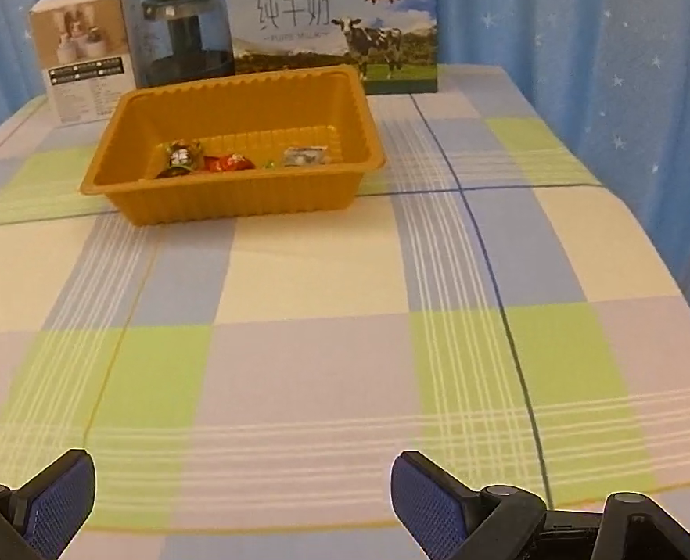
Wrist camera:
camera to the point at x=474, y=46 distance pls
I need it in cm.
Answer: 92 cm
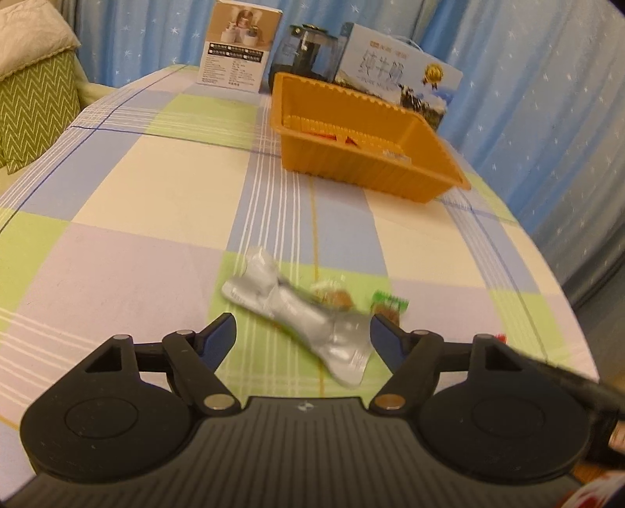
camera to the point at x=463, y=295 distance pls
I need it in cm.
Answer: 28 cm
